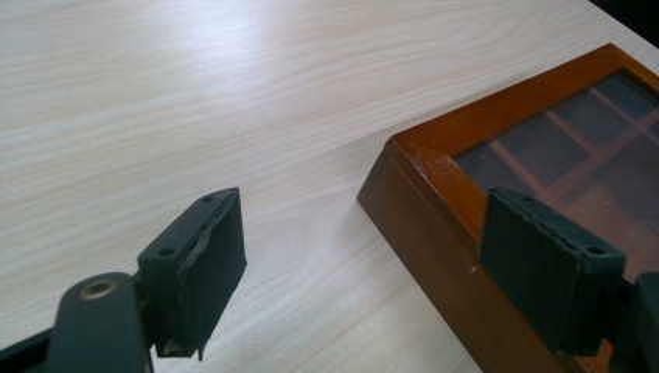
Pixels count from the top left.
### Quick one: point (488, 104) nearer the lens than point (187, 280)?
no

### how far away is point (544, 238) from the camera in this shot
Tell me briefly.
It's 0.071 metres away.

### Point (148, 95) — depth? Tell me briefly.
Roughly 0.226 metres from the viewpoint.

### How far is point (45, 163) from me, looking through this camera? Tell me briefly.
Somewhere near 0.186 metres.

